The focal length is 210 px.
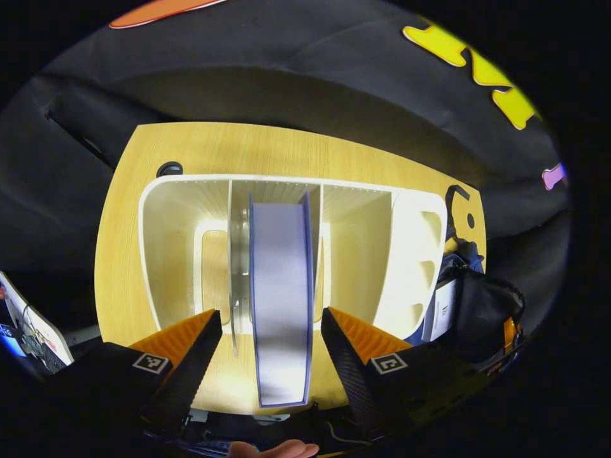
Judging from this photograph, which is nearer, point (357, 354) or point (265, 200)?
point (357, 354)

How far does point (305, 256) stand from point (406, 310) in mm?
214

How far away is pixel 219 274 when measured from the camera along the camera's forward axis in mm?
298

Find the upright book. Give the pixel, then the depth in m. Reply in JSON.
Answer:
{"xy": [279, 292], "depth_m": 0.103}

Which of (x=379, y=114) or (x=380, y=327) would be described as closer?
(x=380, y=327)

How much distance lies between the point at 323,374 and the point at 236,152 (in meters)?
0.545

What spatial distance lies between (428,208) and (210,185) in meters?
0.238

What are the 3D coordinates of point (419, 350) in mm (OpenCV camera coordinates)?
(59, 65, 70)

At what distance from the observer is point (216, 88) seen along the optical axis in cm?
24.6

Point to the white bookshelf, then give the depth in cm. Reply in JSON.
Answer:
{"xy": [419, 255], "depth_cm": 21.7}

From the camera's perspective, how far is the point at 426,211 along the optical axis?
214mm

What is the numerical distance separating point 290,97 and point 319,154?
0.149 meters

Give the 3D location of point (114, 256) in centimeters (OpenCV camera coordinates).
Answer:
(-34.2, 5.6, 24.2)

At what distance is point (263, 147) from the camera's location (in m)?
0.366

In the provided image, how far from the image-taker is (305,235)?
112mm

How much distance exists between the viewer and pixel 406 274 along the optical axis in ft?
0.711

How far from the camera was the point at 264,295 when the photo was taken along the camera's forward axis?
101 mm

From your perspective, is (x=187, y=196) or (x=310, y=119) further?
(x=310, y=119)

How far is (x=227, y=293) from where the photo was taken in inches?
11.79

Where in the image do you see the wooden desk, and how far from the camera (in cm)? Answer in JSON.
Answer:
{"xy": [119, 255], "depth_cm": 24.6}
